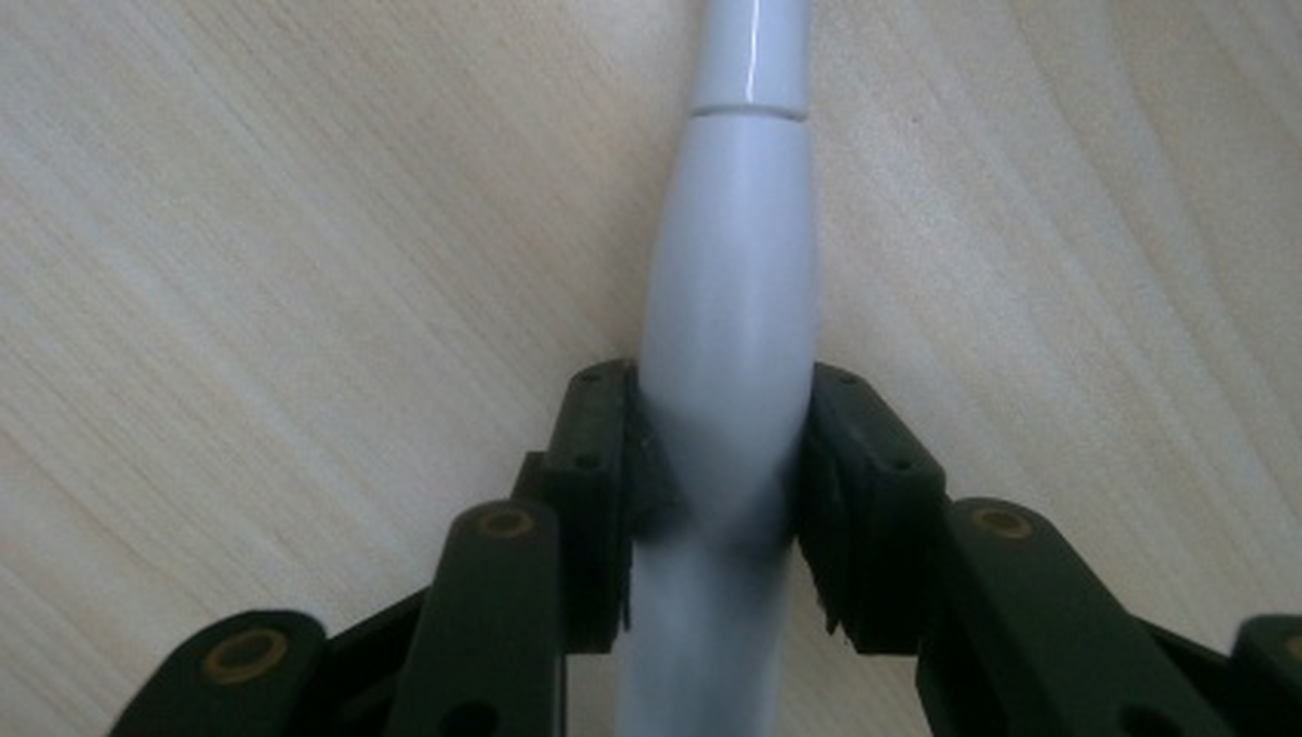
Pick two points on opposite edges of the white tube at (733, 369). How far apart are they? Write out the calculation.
Actual size ≈ 2.2 cm
Edges: (639, 361), (808, 377)
Size in the image = √((808 − 639)² + (377 − 361)²) = 170 px
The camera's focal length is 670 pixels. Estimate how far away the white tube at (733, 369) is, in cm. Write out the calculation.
Depth = focal length × actual size / size in the image = 670 × 2.2 / 170 = 8.7 cm
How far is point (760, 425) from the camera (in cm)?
8.4
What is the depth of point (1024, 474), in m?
0.117
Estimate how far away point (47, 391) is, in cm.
11.6
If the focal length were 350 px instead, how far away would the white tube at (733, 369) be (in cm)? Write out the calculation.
Depth = focal length × actual size / size in the image = 350 × 2.2 / 170 = 4.5 cm
